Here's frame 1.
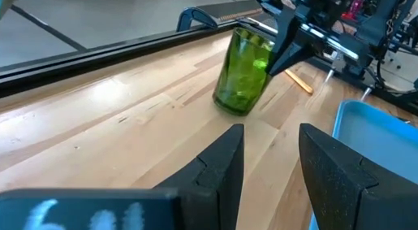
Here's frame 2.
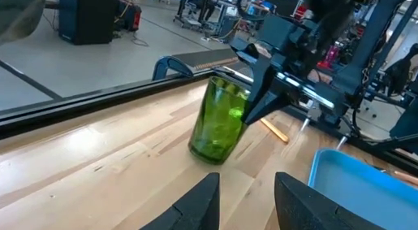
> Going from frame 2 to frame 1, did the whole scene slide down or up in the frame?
up
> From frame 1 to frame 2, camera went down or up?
up
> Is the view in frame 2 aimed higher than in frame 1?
yes
